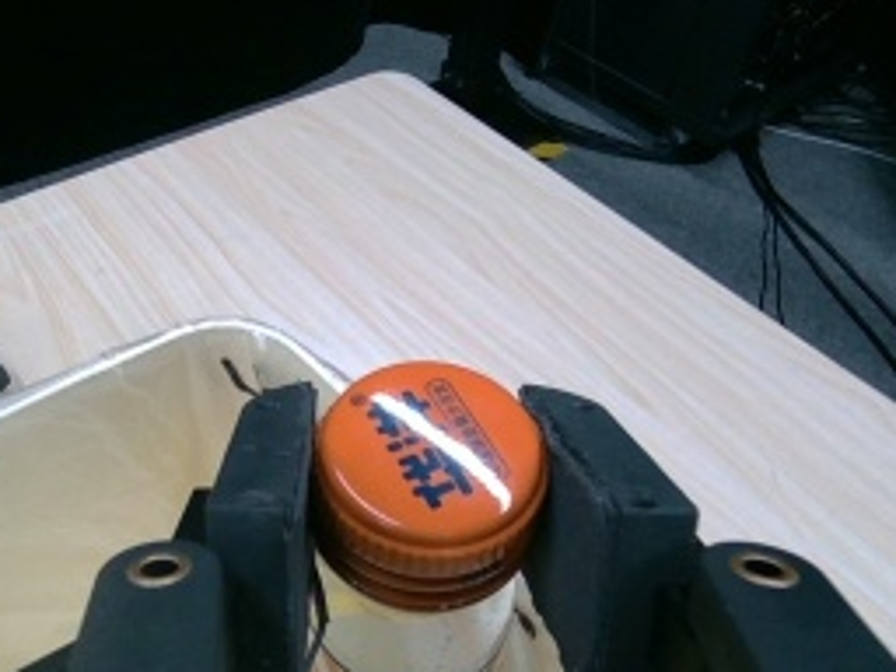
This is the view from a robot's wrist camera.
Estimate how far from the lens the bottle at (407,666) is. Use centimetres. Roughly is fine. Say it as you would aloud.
Nine centimetres
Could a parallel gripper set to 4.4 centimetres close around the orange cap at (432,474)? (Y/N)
Y
